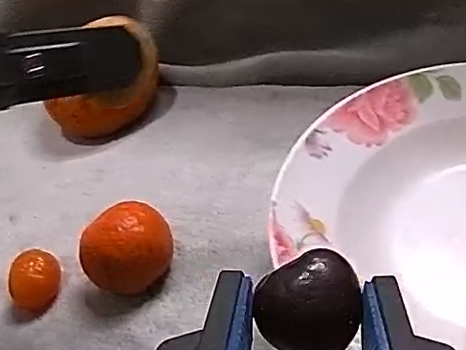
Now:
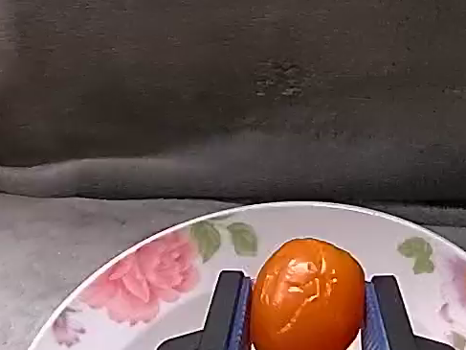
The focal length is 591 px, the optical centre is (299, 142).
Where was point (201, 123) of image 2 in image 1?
[393, 15]
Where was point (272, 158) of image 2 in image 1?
[448, 46]
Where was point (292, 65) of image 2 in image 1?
out of view
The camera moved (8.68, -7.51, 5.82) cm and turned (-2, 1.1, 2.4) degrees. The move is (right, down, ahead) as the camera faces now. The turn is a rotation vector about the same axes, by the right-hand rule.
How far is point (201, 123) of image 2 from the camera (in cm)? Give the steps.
Same point in image 1: (393, 15)
Lens distortion: small
Corrected for the turn = (393, 15) rotated by (2, -1.1, -2.4) degrees = (376, -10)
Shift in x = 376 - 201 = 175 px
Pixels from centre = 376 - 299 = 77 px
Depth = (focal length × move right - pixels from centre × move ahead) / shift = (591 × 8.68 - 77 × 5.82) / 175 = (5129.88 - 448.14) / 175 = 4681.74 / 175 = 26.8 cm
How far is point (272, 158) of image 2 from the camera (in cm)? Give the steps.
Same point in image 1: (448, 46)
Lens distortion: small
Corrected for the turn = (448, 46) rotated by (2, -1.1, -2.4) degrees = (432, 19)
Shift in x = 432 - 272 = 160 px
Pixels from centre = 432 - 299 = 133 px
Depth = (focal length × move right - pixels from centre × move ahead) / shift = (591 × 8.68 - 133 × 5.82) / 160 = (5129.88 - 774.06) / 160 = 4355.82 / 160 = 27.2 cm
